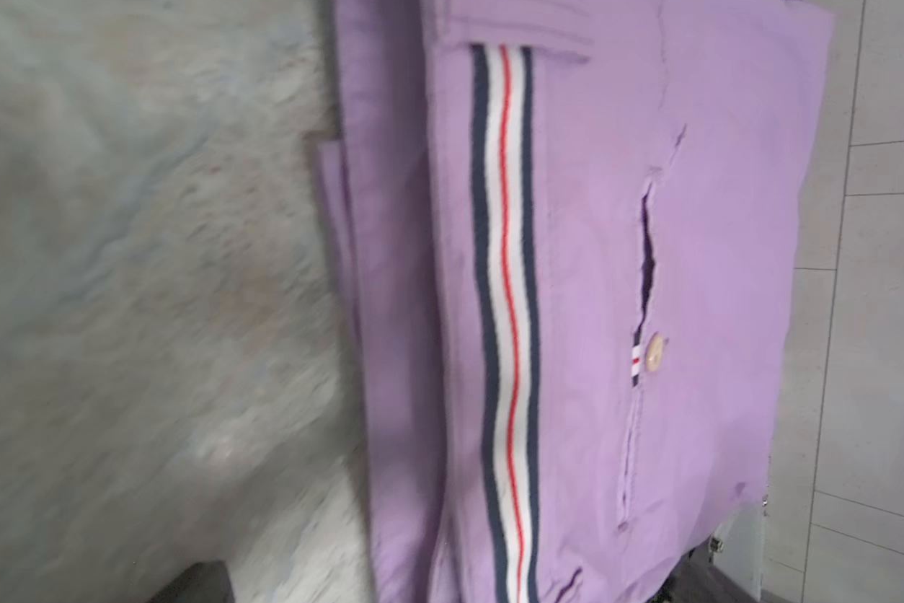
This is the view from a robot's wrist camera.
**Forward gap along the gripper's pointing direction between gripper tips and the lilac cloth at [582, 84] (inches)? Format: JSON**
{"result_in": 2.7}

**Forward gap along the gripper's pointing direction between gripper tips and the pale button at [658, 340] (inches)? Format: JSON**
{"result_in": 3.8}

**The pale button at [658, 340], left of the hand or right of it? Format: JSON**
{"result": "right"}

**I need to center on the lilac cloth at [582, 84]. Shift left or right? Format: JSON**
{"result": "right"}

